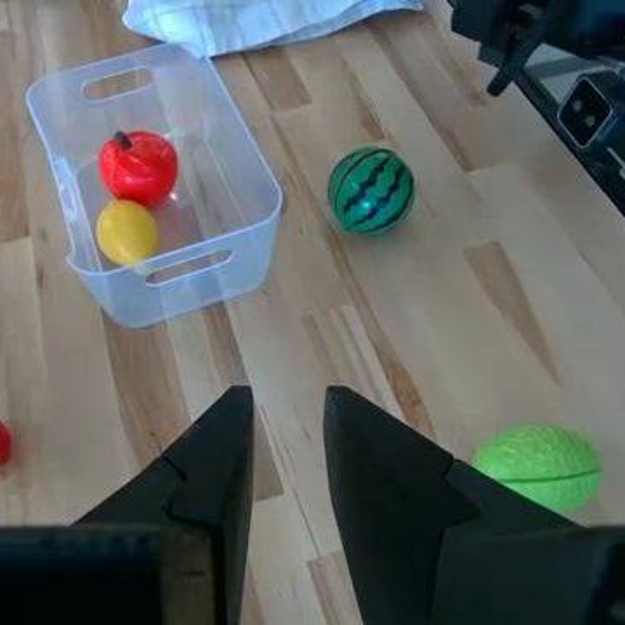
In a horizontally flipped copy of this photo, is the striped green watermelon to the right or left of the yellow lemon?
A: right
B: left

B

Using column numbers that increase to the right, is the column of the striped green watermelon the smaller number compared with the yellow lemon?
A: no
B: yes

A

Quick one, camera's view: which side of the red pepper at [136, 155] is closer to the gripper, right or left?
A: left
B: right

B

